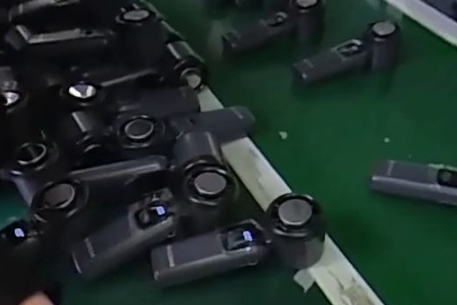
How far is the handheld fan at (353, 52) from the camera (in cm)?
73.3
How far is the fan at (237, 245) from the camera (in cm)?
47.9
